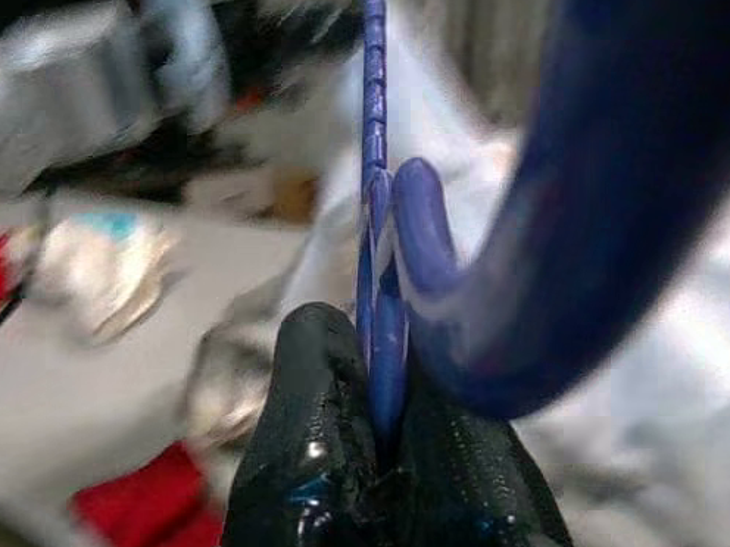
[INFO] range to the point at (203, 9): 257 millimeters
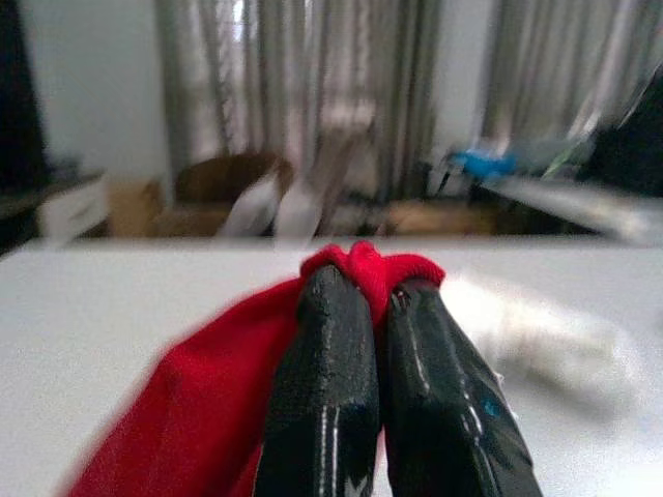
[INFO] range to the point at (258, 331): 104 millimeters
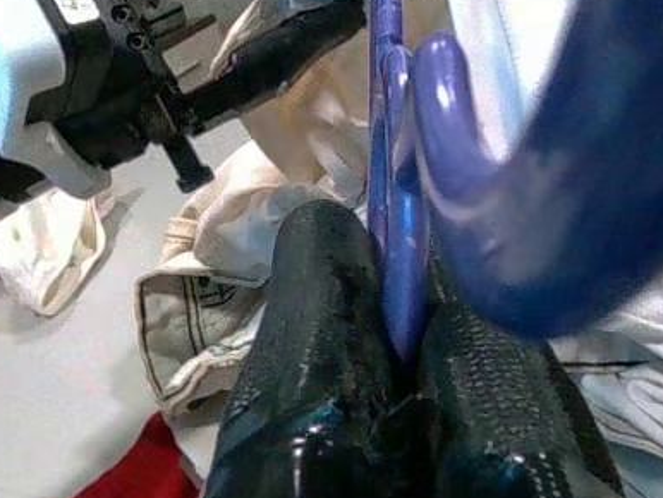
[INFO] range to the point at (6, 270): 561 millimeters
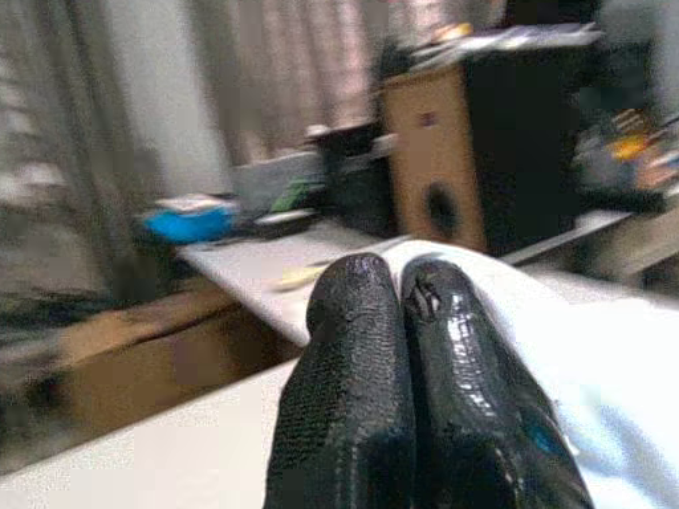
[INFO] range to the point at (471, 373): 64 millimeters
